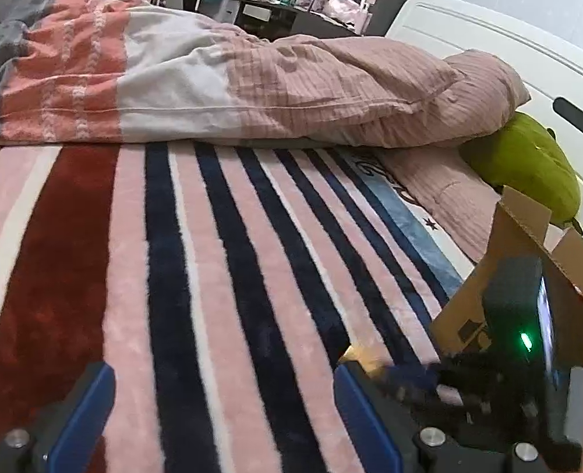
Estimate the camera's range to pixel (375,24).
1.386 m.

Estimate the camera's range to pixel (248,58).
0.480 m.

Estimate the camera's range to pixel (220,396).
0.205 m.

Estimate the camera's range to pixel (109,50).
0.379 m.

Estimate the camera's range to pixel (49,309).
0.194 m.

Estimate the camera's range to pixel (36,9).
0.356 m.

